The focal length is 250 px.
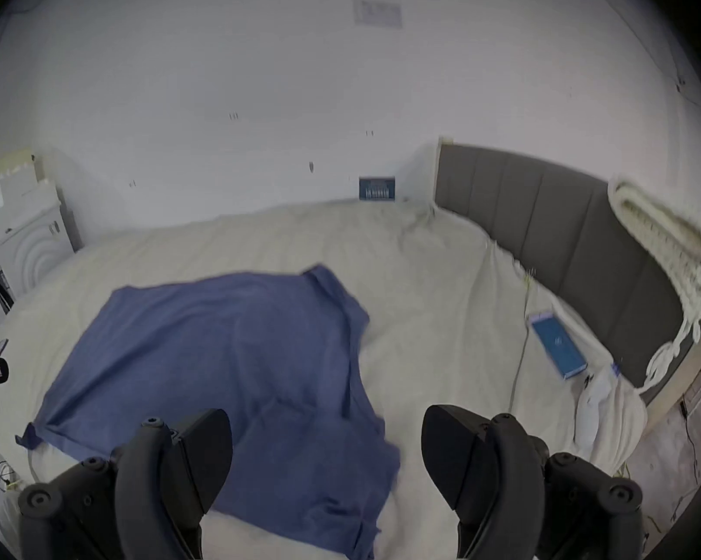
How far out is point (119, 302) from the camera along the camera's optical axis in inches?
17.17

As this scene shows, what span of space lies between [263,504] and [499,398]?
12.87 inches

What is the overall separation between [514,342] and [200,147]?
4.438 ft

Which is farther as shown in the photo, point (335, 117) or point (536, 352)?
point (335, 117)

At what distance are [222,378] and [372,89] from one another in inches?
47.67

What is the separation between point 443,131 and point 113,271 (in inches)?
59.82

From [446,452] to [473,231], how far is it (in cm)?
77.2

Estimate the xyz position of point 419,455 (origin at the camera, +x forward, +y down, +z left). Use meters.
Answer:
(0.231, 0.200, -0.084)

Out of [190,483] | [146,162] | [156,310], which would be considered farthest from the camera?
[146,162]

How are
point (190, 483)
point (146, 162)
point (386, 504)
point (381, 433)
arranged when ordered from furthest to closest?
point (146, 162), point (381, 433), point (386, 504), point (190, 483)

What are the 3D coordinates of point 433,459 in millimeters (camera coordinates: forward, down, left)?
(68, 62, -31)

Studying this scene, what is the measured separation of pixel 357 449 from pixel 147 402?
309 mm

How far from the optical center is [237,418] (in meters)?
0.258

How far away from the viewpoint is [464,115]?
3.250 ft

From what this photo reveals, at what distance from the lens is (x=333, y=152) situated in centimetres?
104.7

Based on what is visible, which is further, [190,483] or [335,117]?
[335,117]

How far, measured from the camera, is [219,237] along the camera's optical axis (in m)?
0.771

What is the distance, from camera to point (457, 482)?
52 millimetres

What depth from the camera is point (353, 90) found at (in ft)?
2.964

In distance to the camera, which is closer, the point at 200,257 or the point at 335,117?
the point at 200,257

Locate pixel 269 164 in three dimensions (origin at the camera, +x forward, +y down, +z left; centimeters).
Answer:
(102.8, -54.4, 36.2)

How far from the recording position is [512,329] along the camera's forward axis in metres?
0.395

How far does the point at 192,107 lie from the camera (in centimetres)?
80.7
